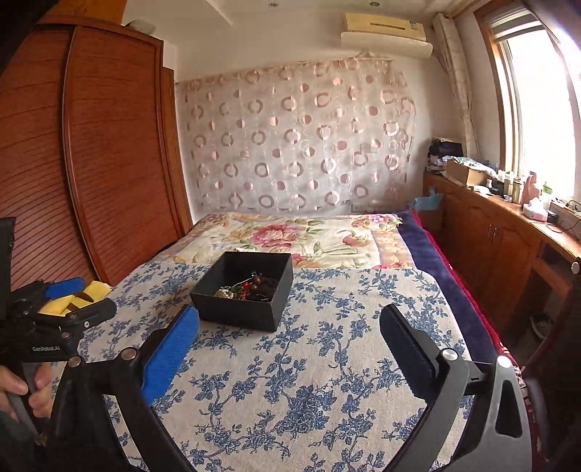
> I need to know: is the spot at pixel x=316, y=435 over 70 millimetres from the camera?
yes
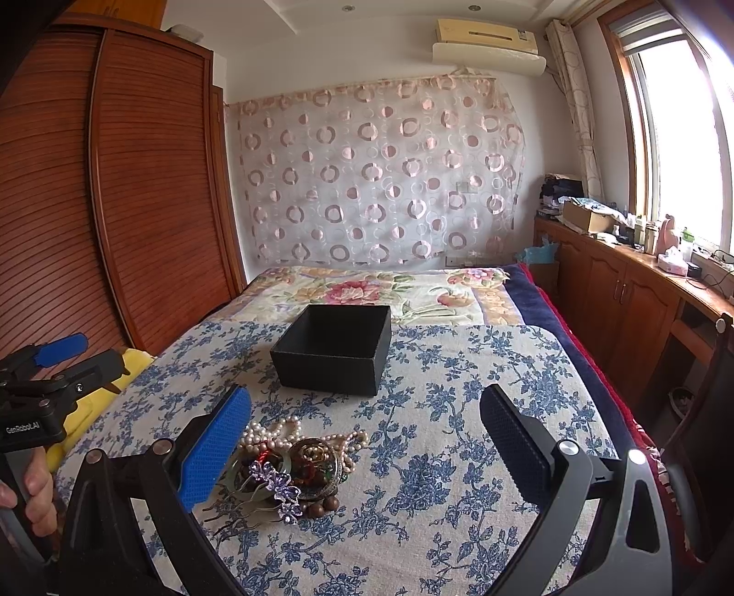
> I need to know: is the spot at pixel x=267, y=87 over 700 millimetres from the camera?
yes
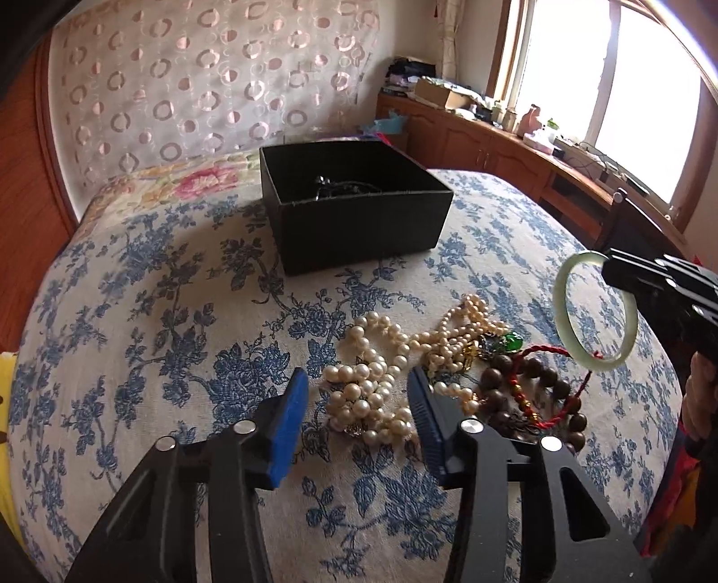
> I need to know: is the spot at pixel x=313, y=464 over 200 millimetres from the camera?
no
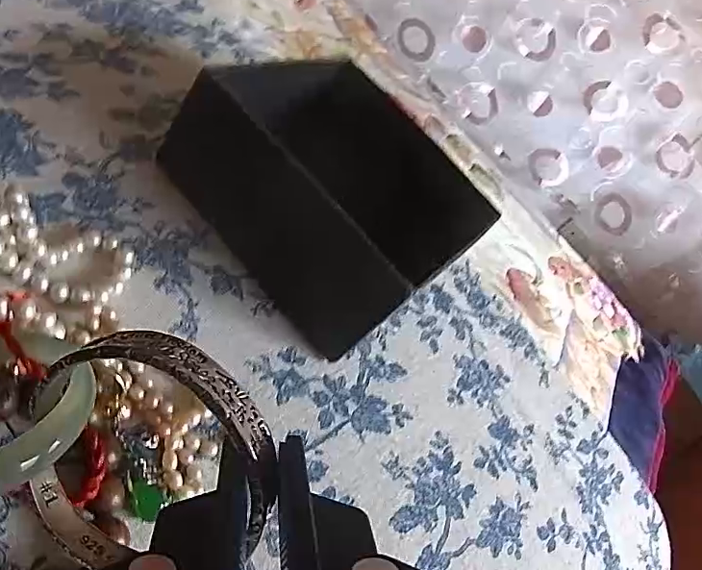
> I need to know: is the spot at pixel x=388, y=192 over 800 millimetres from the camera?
no
